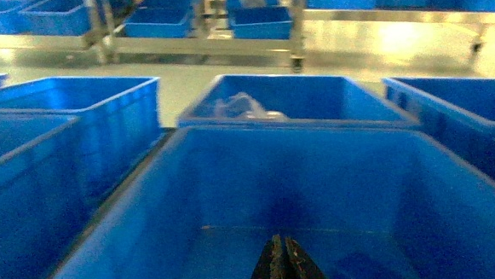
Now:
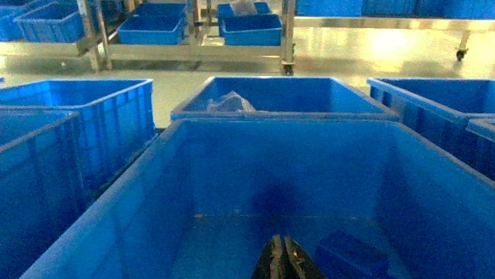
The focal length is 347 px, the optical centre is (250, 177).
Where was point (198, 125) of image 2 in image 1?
[205, 133]
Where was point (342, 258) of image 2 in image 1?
out of view
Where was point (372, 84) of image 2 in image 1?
[388, 84]
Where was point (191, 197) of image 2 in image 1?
[198, 208]
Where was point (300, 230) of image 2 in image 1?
[312, 245]
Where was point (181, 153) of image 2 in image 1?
[188, 163]
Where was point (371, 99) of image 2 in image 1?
[387, 102]
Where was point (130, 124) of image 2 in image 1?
[135, 125]
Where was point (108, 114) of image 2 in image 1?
[112, 117]
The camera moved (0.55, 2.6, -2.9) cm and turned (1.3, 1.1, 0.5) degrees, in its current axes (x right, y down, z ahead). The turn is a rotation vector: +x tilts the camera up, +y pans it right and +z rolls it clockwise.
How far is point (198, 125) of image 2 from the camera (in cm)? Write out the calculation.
In image 1: (205, 133)
Lens distortion: small
Corrected for the turn = (205, 133) rotated by (-1.3, -1.1, -0.5) degrees = (198, 141)
Disparity in y = 141 - 125 = 16 px
Pixels from centre = 141 - 177 = -36 px
Depth = (focal length · move down - pixels from centre · move ahead) / disparity = (347 · 2.6 - (-36) · (-2.9)) / 16 = (902.2 - 104.4) / 16 = 797.8 / 16 = 49.9 cm
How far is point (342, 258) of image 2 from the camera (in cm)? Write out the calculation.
In image 1: out of view, so can't triangulate
Estimated depth ≈ 37.8 cm
